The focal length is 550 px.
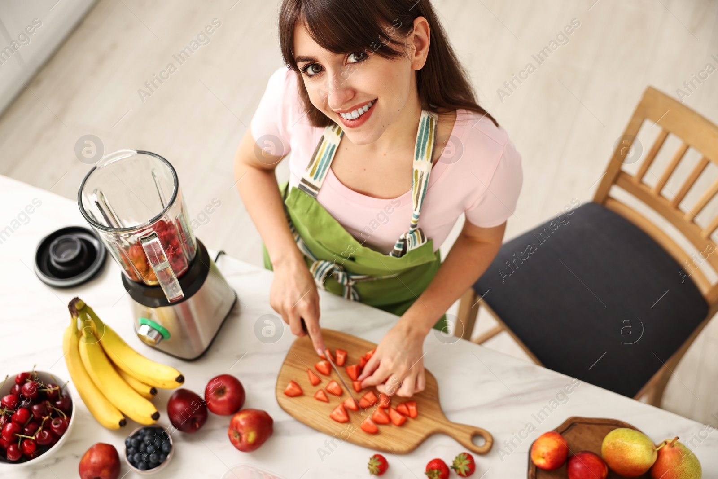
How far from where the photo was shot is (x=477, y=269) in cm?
138

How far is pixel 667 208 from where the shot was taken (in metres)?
1.58

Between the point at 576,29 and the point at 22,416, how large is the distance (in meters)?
3.23

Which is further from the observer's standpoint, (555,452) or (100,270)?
(100,270)

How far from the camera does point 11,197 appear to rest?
1.42m

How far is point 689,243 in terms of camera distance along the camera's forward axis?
2607mm

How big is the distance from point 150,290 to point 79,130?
2053mm

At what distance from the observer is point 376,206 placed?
1269mm

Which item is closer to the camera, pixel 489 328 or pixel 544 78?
pixel 489 328

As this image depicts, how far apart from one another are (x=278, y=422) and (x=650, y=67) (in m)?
2.90

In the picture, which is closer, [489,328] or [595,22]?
[489,328]

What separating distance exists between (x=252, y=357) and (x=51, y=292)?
51 cm

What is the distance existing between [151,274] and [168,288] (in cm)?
5

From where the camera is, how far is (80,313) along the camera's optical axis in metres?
1.08

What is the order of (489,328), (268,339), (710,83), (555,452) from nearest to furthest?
(555,452) < (268,339) < (489,328) < (710,83)

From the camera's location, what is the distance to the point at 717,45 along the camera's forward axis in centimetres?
310

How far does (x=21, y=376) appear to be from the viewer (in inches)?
43.6

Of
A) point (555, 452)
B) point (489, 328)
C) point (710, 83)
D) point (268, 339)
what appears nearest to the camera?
point (555, 452)

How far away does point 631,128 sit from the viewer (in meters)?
1.51

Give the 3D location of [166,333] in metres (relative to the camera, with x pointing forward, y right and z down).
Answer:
(1.17, -0.41, 0.20)

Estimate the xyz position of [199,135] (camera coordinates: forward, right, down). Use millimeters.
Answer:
(2818, -812, -528)

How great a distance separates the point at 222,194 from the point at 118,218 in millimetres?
1494

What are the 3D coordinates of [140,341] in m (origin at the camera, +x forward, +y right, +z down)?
(1.26, -0.50, 0.23)
